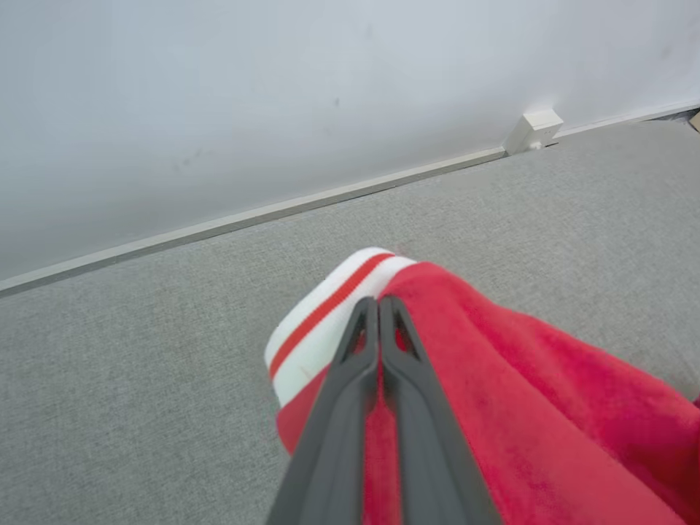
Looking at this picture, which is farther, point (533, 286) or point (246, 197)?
point (246, 197)

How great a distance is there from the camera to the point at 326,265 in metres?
0.24

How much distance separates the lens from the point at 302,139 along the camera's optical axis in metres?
0.48

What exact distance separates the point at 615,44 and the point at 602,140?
1.212 ft

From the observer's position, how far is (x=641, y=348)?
0.24m

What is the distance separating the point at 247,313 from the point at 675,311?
0.33 meters

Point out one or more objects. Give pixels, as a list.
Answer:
- red cloth [561, 422]
- white cuff [321, 321]

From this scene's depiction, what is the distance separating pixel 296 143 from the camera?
1.600 feet

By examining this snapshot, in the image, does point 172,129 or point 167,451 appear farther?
point 172,129

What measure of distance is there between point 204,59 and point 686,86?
1.16m

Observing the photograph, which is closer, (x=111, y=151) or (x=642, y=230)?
(x=642, y=230)

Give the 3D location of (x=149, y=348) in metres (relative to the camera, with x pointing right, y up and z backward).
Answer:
(-0.110, -0.047, -0.200)

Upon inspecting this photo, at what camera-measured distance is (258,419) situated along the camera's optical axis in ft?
0.60

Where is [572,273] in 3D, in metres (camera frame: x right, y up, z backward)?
(0.174, -0.008, -0.266)

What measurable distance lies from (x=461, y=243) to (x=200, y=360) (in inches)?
7.68

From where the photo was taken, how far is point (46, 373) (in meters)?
0.19

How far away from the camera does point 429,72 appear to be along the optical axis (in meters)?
0.48

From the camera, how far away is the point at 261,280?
23.2 cm
